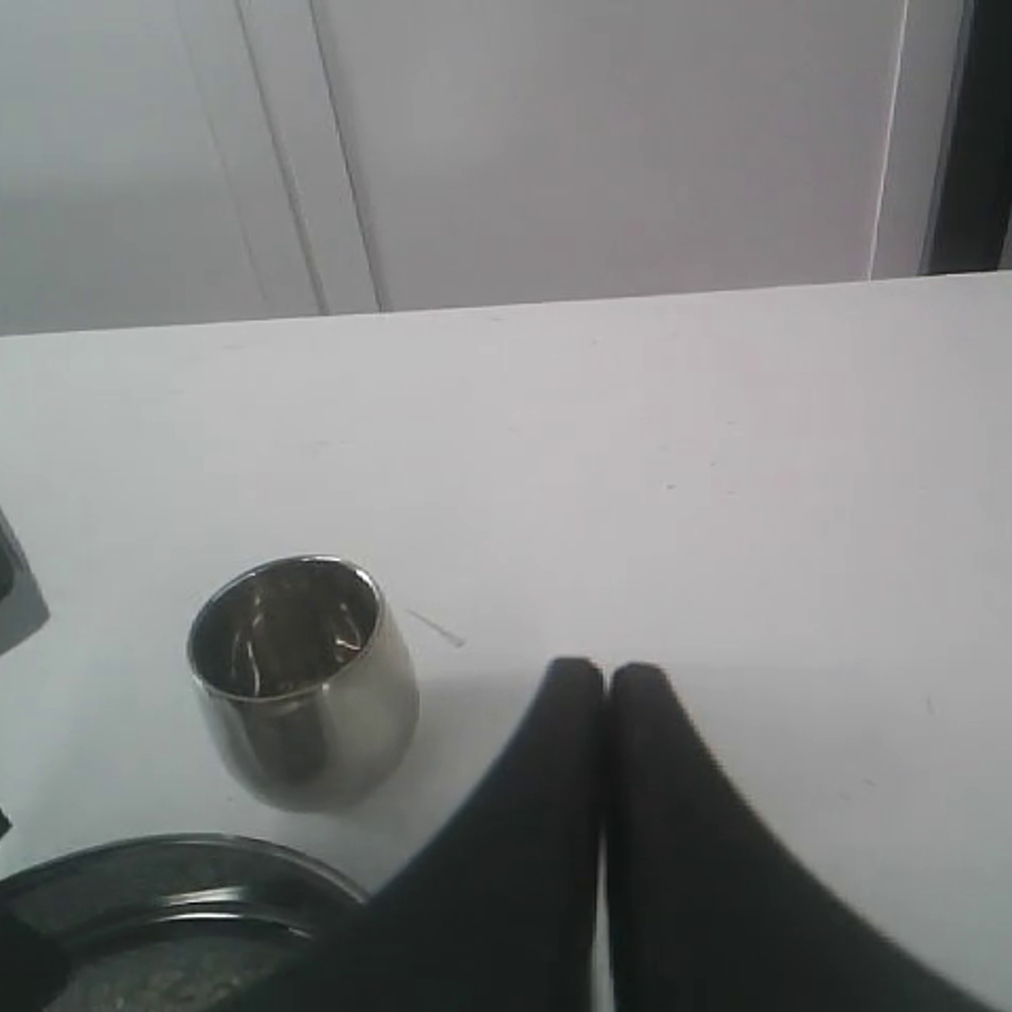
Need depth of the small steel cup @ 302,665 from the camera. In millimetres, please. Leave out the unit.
411
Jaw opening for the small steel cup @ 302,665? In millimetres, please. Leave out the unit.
72
